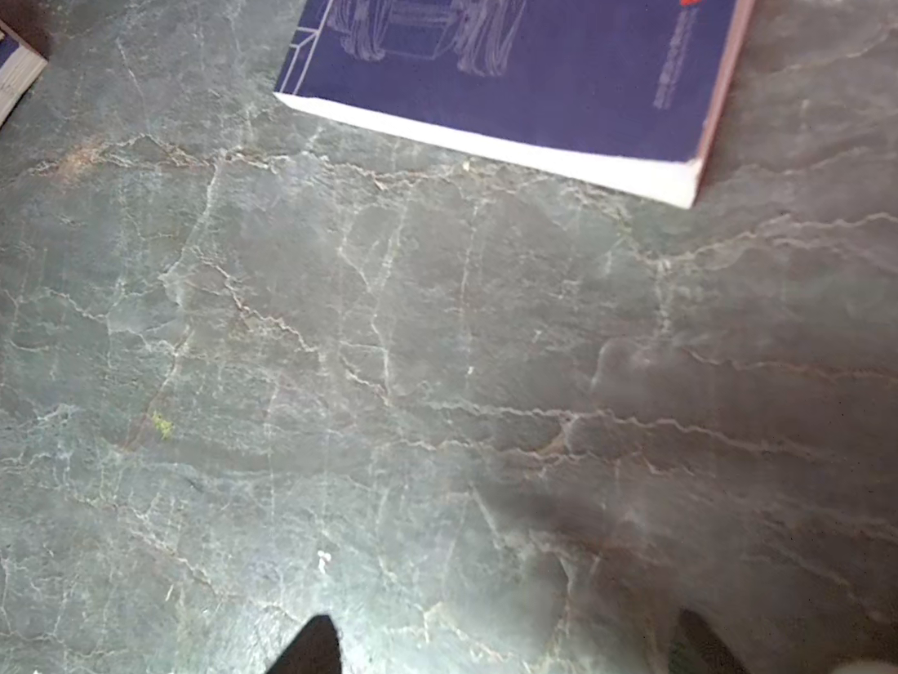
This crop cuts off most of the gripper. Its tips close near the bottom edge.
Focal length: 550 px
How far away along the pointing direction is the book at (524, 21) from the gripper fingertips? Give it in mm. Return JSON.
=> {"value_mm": 107}
